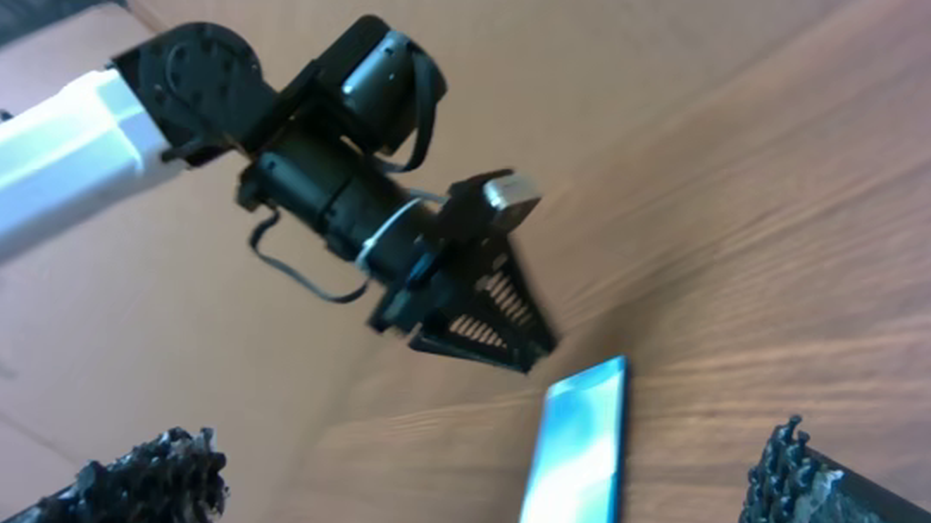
Estimate how far from the lens the phone is.
A: 353 mm
B: 73 mm
C: 33 mm
D: 160 mm
A
What vertical offset, in the gripper frame, lies between the phone and the gripper's approach axis?
A: 214 mm up
B: 214 mm down
B
Side offset from my fingertips to the phone?
A: 51 mm right
B: 51 mm left
A
